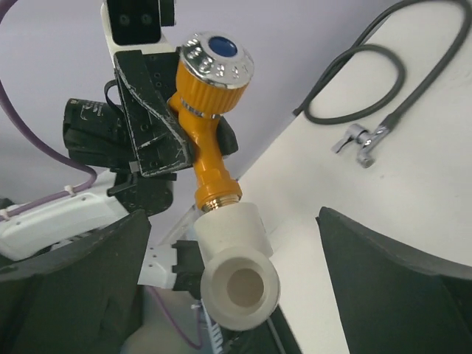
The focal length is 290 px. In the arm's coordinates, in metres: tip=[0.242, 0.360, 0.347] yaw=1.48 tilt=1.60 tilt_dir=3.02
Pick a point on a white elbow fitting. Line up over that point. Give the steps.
White elbow fitting: at (230, 254)
Going straight down, the gripper lands at: (234, 214)
Offset right in the image ≈ -0.001 m
Offset up in the image ≈ -0.023 m
Image right, in the arm's axes = (cos(yaw), sin(yaw)) = (cos(1.48), sin(1.48)) = (0.091, 0.996)
Image up, in the arm's axes = (-sin(yaw), cos(yaw)) = (-0.996, 0.091)
Move = offset right × image right + offset up × image up = -0.001 × (0.091, 0.996) + (-0.023) × (-0.996, 0.091) = (0.023, -0.003) m
Goal = tip + move = (0.242, 0.360) + (0.023, -0.003) = (0.265, 0.357) m
Length of the move = √(0.023² + (-0.003)²) = 0.023 m
Lined up before moving (within 0.02 m)? 0.023 ≥ 0.02, so no
